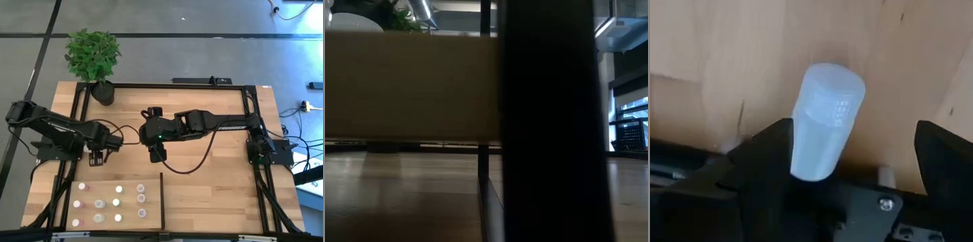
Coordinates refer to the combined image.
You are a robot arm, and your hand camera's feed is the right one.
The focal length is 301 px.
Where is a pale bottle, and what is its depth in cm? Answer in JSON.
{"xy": [826, 123], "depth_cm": 15.4}
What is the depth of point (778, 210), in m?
0.083
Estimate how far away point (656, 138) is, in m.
0.218
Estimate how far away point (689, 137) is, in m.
0.214
